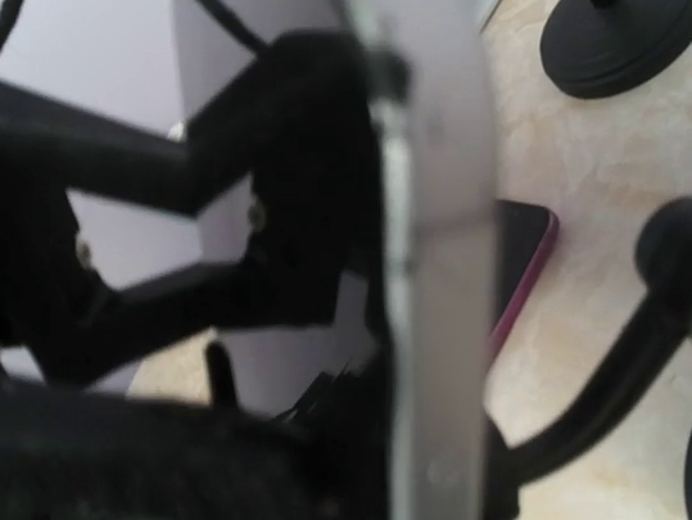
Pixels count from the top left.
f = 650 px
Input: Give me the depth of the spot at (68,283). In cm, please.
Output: Approximately 12.5 cm.
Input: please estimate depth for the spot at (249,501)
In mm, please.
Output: Approximately 60 mm.
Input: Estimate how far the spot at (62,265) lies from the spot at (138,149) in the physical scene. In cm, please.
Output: Approximately 3.4 cm.
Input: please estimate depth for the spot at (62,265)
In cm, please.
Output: Approximately 12.3 cm.
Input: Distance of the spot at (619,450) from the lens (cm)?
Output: Approximately 24.5 cm.
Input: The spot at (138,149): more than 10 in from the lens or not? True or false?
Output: False.
